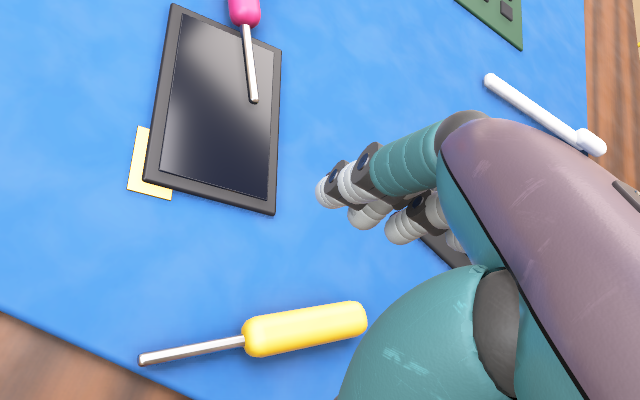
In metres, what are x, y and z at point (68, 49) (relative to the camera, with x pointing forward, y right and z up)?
(0.379, -0.169, 0.101)

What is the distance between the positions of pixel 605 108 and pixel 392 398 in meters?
0.873

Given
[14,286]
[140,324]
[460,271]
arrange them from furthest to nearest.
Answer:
[140,324] > [14,286] > [460,271]

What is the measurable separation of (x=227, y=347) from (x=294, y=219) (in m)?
0.118

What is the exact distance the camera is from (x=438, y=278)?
0.344 ft

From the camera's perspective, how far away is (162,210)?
371 mm

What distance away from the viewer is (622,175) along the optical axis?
0.792m

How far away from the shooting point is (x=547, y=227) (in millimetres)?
95

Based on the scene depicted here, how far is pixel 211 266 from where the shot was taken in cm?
37.5

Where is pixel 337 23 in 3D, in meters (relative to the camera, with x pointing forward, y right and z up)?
(0.553, 0.017, 0.173)

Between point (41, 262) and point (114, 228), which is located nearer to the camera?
point (41, 262)

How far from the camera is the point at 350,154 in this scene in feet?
1.610

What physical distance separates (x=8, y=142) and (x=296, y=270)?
0.203 meters

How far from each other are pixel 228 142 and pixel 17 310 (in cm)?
17.8

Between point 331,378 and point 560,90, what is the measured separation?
0.566m

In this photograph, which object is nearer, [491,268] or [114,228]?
[491,268]

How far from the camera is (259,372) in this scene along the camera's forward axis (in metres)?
0.364

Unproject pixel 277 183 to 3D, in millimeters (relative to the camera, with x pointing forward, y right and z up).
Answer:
(433, -33, 13)

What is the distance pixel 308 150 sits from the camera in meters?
0.465

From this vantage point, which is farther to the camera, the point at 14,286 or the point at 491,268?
the point at 14,286

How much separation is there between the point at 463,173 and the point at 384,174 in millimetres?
51

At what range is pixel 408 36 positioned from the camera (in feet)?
2.013

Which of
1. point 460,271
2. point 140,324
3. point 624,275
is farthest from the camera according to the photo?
point 140,324
